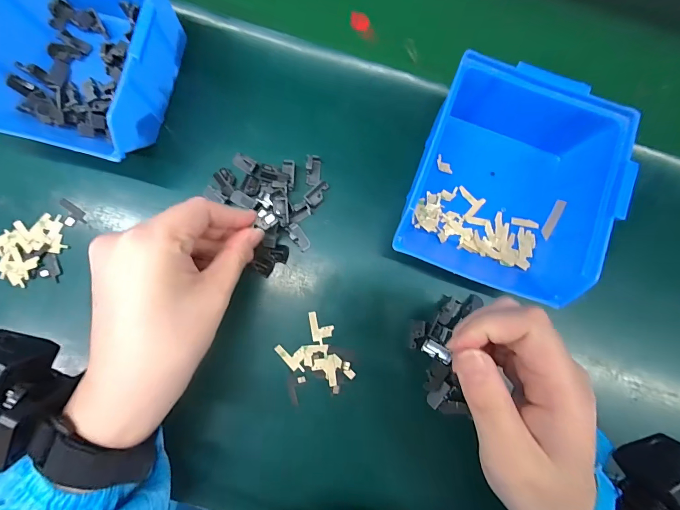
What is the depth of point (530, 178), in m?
0.211
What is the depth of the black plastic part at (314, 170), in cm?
27.0
